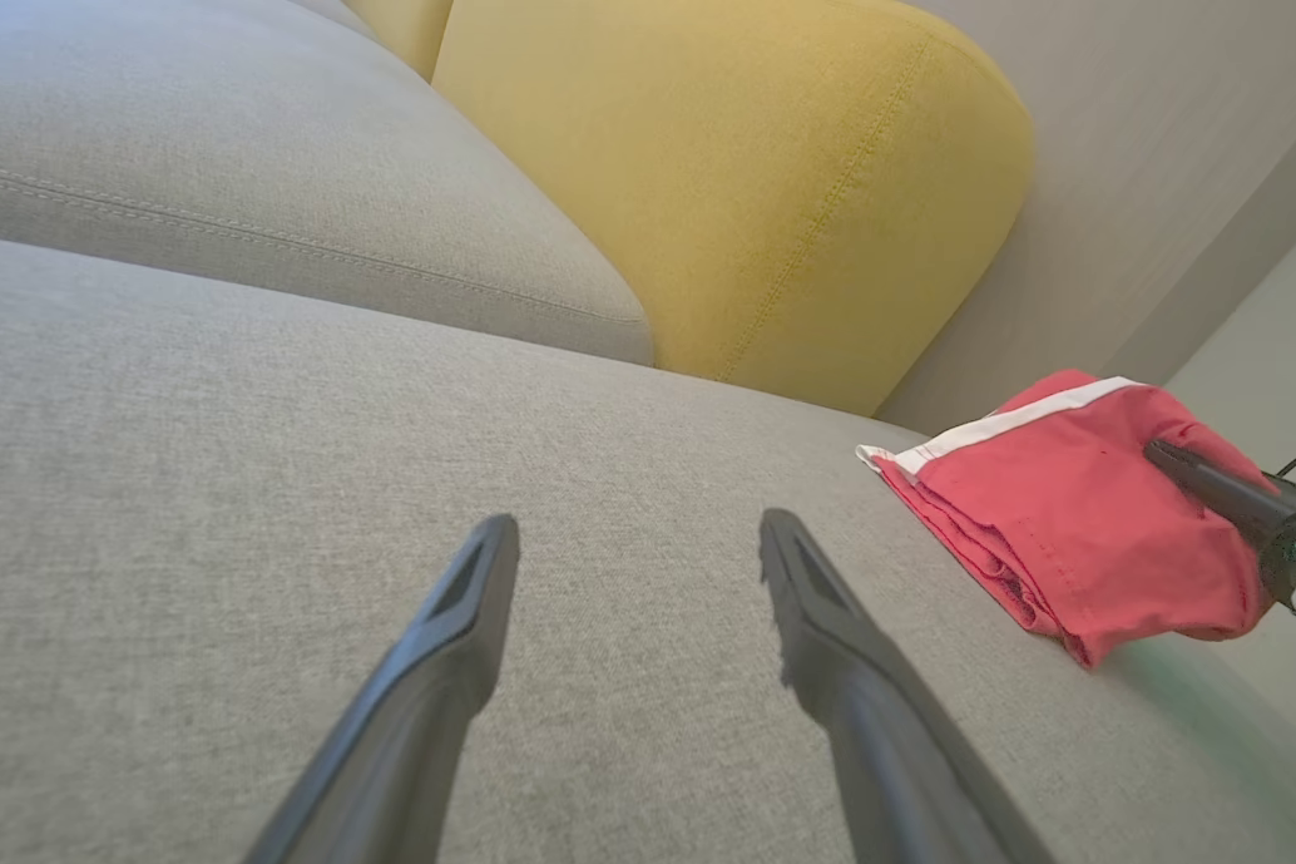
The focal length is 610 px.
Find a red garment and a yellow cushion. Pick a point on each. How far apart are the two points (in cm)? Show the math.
Red garment: at (1060, 527), depth ≈ 30.3 cm
Yellow cushion: at (735, 189), depth ≈ 58.7 cm
Offset across the image ≈ 32.5 cm
Depth offset = 58.7 − 30.3 = 28.4 cm
Straight-line distance = √(offset across the image² + depth offset²) = √(32.5² + 28.4²) = 43.2 cm
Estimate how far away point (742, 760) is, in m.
0.148
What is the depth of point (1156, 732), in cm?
27.1
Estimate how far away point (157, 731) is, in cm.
9.9
